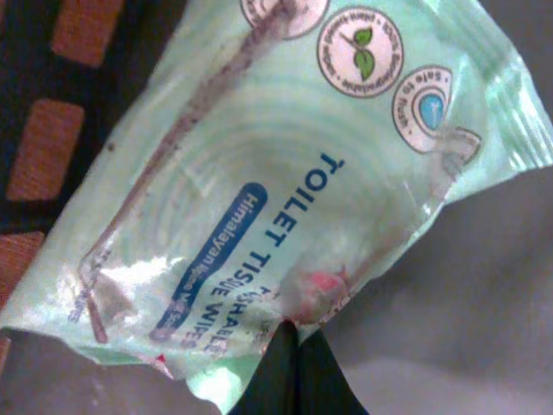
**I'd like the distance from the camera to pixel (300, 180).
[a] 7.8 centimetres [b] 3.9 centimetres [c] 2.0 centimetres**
[a] 7.8 centimetres

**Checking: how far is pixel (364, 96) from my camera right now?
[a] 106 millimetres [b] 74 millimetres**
[b] 74 millimetres

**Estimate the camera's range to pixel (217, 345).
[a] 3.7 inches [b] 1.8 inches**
[a] 3.7 inches

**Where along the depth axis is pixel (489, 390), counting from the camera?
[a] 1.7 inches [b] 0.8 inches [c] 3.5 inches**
[c] 3.5 inches

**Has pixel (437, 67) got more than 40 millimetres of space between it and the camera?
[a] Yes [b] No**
[a] Yes

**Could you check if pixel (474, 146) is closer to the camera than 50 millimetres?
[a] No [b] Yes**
[a] No

